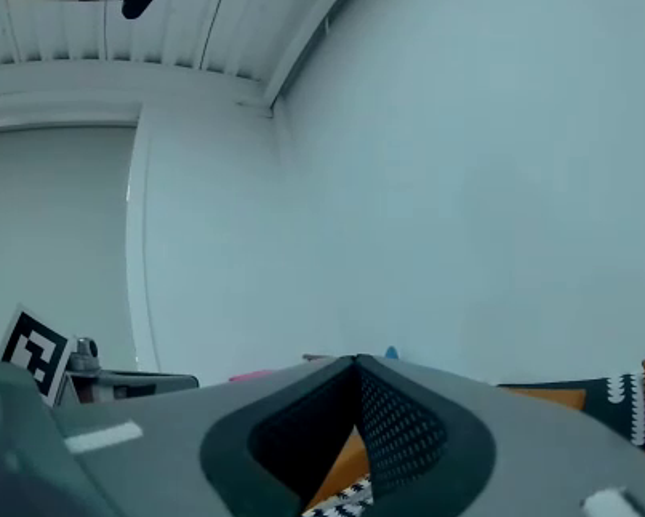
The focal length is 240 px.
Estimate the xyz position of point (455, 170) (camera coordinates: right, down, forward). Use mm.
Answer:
(451, -302, 715)

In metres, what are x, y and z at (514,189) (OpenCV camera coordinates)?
(0.562, -0.200, 0.558)

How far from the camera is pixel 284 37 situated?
1357mm

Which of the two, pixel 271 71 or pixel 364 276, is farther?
pixel 271 71

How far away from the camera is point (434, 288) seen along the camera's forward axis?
0.845m

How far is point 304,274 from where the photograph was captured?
1.620 meters

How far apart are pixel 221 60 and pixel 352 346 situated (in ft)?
7.199

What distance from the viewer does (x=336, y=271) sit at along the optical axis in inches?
53.55

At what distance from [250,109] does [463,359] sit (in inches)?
83.33

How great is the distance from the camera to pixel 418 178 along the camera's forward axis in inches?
33.30

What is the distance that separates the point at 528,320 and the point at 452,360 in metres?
0.341

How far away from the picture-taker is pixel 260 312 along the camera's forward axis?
1.440 m

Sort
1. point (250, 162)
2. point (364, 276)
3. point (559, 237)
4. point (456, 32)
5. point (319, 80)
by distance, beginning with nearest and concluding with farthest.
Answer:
point (559, 237) → point (456, 32) → point (364, 276) → point (319, 80) → point (250, 162)

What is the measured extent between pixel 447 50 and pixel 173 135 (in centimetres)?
162.9

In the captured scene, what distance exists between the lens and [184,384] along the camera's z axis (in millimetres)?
234

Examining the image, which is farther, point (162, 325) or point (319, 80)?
point (319, 80)

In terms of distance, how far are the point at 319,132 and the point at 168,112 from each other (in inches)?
41.82

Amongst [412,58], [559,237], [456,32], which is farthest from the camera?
[412,58]

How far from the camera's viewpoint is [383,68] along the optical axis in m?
0.909

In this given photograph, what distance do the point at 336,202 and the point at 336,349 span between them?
883 millimetres

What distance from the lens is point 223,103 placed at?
1.595m

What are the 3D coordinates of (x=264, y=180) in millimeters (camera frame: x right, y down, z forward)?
(-411, -541, 1640)

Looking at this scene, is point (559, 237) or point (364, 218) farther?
point (364, 218)
